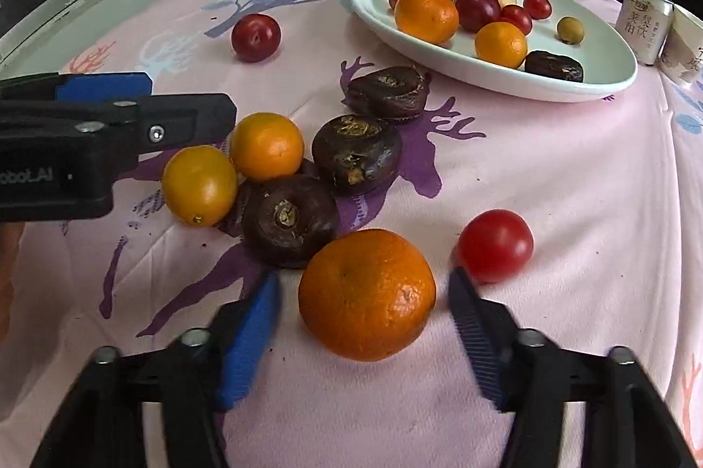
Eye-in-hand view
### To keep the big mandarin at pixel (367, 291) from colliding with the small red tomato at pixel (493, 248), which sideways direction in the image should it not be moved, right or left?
Right

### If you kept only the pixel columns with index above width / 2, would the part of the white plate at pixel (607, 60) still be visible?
Yes

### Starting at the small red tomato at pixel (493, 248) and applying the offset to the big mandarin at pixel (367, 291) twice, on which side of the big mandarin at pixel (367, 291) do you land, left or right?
Left

